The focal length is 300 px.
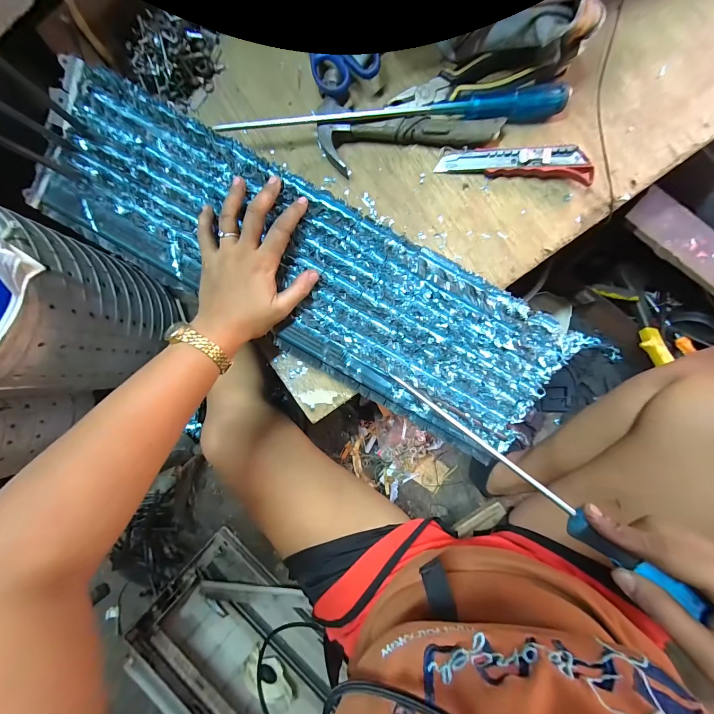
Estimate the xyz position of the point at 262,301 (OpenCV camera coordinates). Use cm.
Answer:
(-9.3, -5.5, 30.1)

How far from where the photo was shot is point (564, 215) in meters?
0.333

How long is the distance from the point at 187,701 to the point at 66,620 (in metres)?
0.668

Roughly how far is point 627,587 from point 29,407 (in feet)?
2.884

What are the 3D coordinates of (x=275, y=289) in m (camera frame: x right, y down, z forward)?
(-0.083, -0.068, 0.309)

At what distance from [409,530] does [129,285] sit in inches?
25.25

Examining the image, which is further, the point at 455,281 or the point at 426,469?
the point at 426,469

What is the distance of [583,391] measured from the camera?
0.583 meters

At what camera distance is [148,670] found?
1.904 feet

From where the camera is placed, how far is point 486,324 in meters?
0.318

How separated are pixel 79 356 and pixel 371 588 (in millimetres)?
550

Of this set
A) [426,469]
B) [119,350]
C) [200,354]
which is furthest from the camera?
[426,469]

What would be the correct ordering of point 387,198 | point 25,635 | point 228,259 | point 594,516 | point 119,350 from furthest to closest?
point 119,350
point 387,198
point 228,259
point 594,516
point 25,635

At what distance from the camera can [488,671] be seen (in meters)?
0.177

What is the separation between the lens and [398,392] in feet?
1.095

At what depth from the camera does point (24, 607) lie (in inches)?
6.42

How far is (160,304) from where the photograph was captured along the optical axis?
636 mm

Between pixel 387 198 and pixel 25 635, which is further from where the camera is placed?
pixel 387 198

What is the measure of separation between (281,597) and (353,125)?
0.874 meters

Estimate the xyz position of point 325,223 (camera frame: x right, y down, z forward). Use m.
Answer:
(-0.033, -0.139, 0.317)

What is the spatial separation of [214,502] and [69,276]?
549 mm

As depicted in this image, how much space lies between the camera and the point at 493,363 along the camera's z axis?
32.3cm

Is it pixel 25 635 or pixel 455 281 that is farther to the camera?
pixel 455 281
